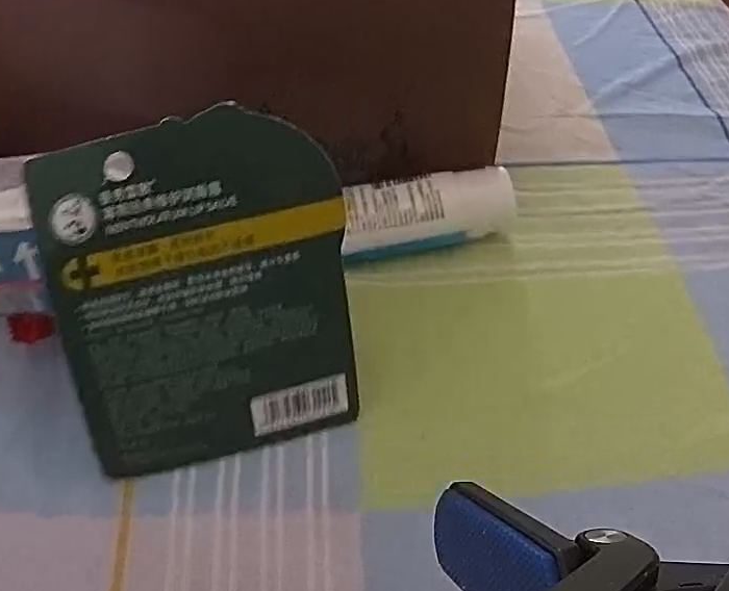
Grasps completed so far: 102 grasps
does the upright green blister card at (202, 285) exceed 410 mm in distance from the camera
nope
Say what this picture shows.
A dark green product card with a yellow stripe leans against a white tube on a checked cloth, with part of a gripper at the lower right.
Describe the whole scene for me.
A cloth with large green, blue and pale checks covers the surface. A dark green card with printed text and a barcode stands in front of a white and blue tube, and a brown panel is behind them. A black gripper finger with a blue pad reaches in at the bottom right.
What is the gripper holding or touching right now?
Nothing
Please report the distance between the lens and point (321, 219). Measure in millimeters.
232
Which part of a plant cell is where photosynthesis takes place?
The chloroplast
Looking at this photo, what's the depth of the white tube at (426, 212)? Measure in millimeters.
306
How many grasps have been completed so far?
So far, 102 grasps have been completed.
